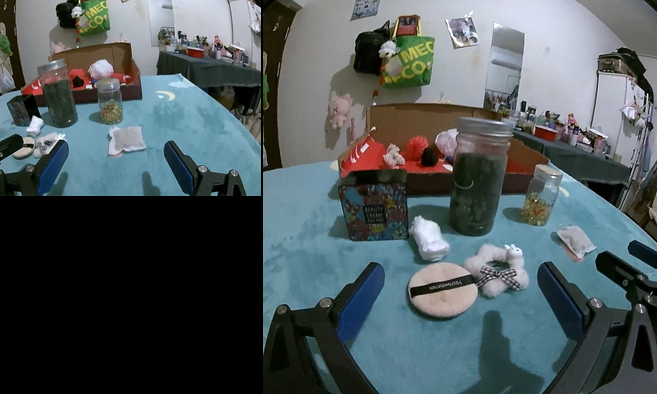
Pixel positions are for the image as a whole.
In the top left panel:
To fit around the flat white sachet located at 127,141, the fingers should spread 5 centimeters.
